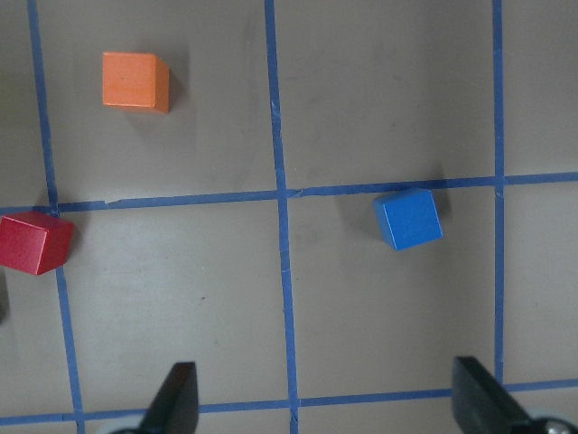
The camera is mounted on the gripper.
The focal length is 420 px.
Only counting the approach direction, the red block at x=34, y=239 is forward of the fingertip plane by 24.8 cm.
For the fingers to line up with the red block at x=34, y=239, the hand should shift 26.1 cm to the left.
